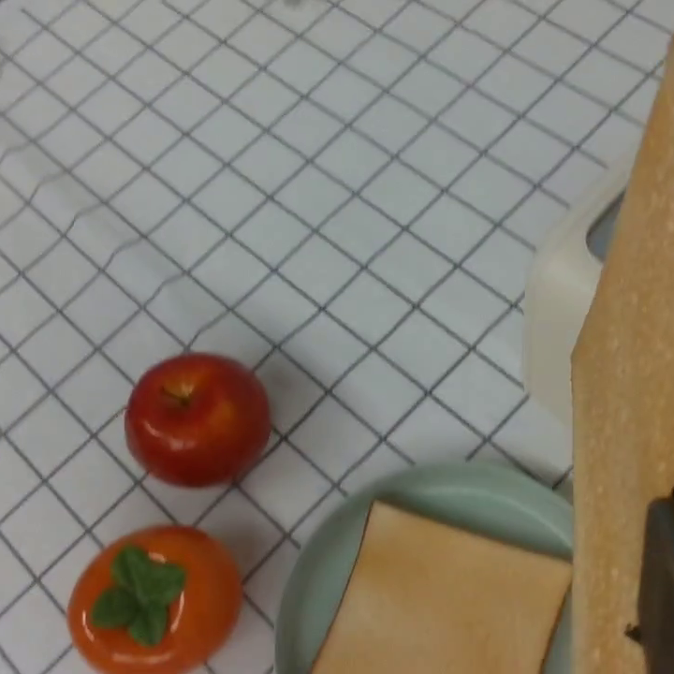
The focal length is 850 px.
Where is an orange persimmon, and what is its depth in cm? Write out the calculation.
Location: (201, 609)
Endpoints: (70, 600), (241, 600)
Apparent span = 241 − 70 = 171 px
True span ≈ 8.7 cm
Depth = focal length × true span ÷ apparent span = 850 × 8.7 ÷ 171 = 43.2 cm
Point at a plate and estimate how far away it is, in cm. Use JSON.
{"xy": [480, 497], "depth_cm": 48.3}
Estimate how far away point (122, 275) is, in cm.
62.0
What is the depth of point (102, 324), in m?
0.60
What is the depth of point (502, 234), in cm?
57.3
